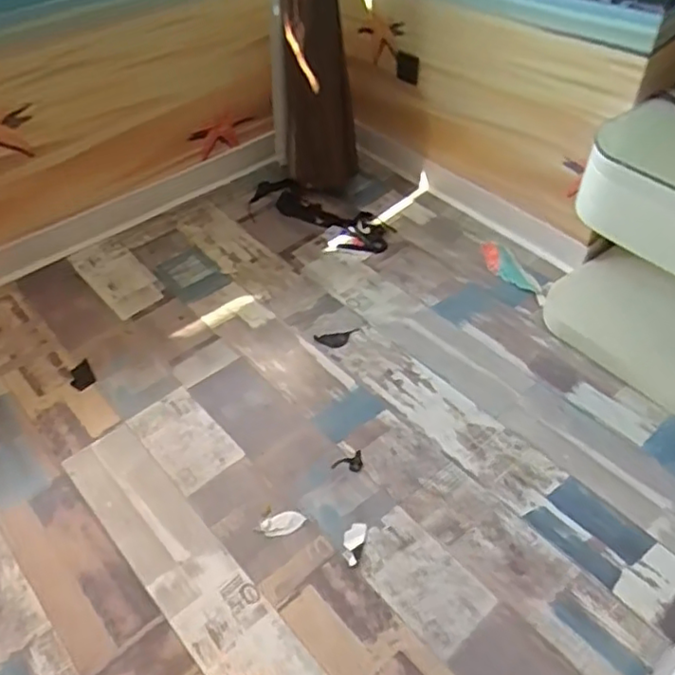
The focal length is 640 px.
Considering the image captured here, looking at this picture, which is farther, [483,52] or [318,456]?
[483,52]

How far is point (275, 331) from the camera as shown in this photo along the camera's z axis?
1.669m

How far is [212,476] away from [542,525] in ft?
2.269

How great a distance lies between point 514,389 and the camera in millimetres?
1512

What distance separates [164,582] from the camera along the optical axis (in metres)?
1.220

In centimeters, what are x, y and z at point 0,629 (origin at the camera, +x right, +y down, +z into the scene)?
(-60.9, 52.6, 115.6)

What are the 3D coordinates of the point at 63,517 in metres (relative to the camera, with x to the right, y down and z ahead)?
(-0.553, 0.362, 1.290)

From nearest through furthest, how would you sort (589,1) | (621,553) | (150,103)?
(621,553)
(589,1)
(150,103)

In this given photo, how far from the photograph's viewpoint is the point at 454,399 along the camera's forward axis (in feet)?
4.943

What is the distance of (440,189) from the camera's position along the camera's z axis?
77.15 inches

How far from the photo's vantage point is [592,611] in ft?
3.815

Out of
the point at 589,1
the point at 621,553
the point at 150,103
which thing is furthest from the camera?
the point at 150,103

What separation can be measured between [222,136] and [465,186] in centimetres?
78.4

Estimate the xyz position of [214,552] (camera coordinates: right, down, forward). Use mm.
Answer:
(-242, 424, 1263)

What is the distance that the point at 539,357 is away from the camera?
1566 millimetres

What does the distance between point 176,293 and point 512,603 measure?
1.140 m

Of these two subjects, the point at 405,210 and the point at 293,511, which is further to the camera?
the point at 405,210

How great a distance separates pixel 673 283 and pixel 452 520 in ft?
2.423

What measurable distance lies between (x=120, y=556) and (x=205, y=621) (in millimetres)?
215

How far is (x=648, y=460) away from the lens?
1361mm

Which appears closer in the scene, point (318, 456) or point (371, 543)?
point (371, 543)

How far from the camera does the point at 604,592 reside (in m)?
1.187

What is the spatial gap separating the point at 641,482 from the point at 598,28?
97.8 centimetres
